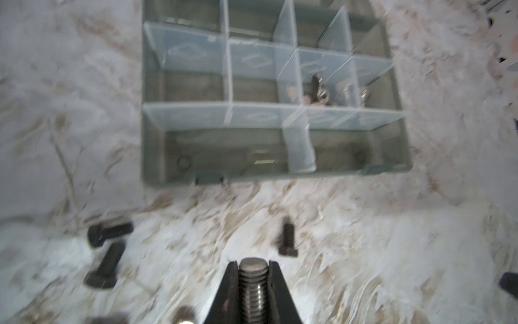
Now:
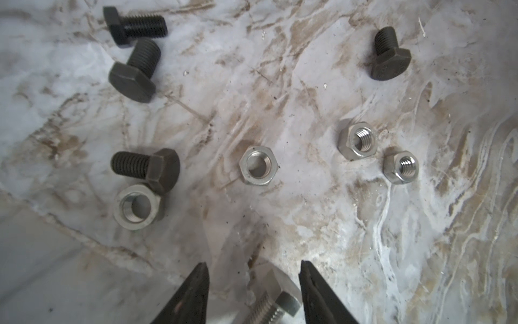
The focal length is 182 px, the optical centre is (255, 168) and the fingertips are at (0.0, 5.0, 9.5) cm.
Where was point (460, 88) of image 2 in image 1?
[343, 256]
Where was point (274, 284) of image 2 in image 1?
out of view
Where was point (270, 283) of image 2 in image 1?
out of view
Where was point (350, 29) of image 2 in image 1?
[268, 216]
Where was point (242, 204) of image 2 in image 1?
out of view
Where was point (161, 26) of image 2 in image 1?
[129, 228]
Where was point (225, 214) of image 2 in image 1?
out of view
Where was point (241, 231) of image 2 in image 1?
out of view
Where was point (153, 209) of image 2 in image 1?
out of view
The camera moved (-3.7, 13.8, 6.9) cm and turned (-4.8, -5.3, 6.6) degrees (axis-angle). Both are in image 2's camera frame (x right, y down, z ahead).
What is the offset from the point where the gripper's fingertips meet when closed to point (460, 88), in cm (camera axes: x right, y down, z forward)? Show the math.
Same point in image 1: (343, 256)
Lens distortion: small, but non-square pixels can throw off triangulation
Depth by eye ≈ 16.0 cm
Right of the camera ≈ 18.0 cm
Down from the camera ≈ -6.6 cm
From the fingertips = (right, down, depth) - fingertips = (18.0, -6.6, 16.0) - (0.0, 5.0, 9.5) = (18.0, -11.6, 6.5) cm
Between the fingers? no
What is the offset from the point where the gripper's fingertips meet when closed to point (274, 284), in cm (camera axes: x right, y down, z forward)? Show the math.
Same point in image 1: out of view, so can't triangulate
Depth by eye ≈ 11.0 cm
Right of the camera ≈ 1.1 cm
Down from the camera ≈ 6.6 cm
From the fingertips = (right, down, depth) - fingertips = (1.1, 6.6, 11.0) - (0.0, 5.0, 9.5) = (1.1, 1.6, 1.5) cm
Between the fingers? no
